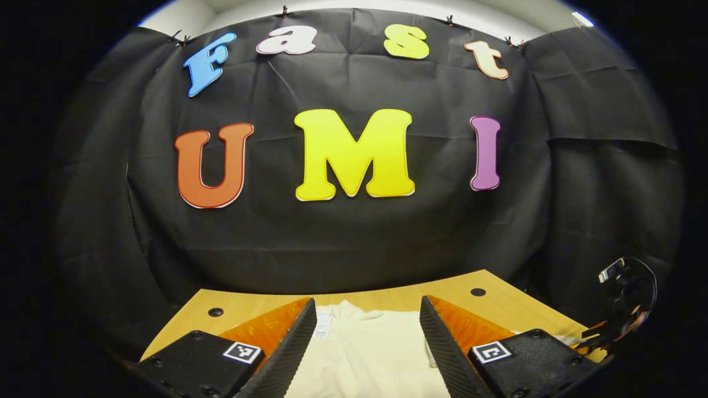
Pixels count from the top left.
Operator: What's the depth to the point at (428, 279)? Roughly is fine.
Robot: I'd say 25 inches.
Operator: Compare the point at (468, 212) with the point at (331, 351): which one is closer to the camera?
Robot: That would be the point at (331, 351).
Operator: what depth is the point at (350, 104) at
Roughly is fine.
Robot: Around 22 inches.
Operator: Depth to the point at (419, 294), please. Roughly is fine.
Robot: The point at (419, 294) sits about 22 inches away.
